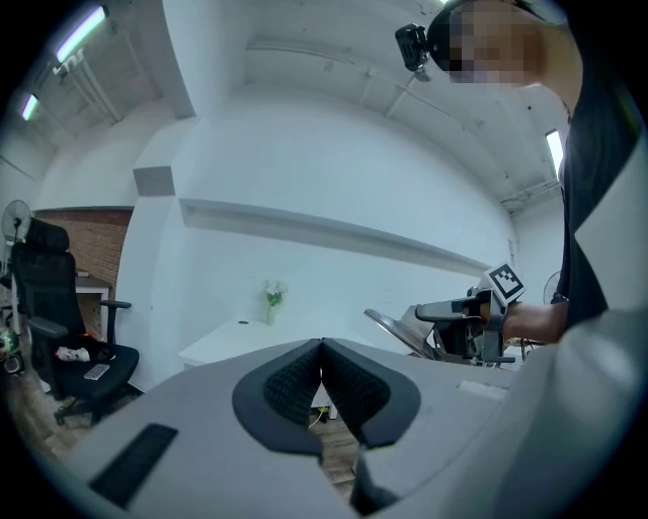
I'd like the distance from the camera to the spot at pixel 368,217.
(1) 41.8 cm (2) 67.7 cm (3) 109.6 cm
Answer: 3
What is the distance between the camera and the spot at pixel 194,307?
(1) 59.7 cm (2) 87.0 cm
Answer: 2
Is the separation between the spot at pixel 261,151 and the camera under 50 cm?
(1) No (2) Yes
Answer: 1
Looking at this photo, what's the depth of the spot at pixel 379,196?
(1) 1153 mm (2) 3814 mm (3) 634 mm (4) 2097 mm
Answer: 1
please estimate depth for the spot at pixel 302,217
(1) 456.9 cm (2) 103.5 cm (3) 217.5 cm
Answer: 2
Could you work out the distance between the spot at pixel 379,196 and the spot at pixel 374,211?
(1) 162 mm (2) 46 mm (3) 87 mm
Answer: 1
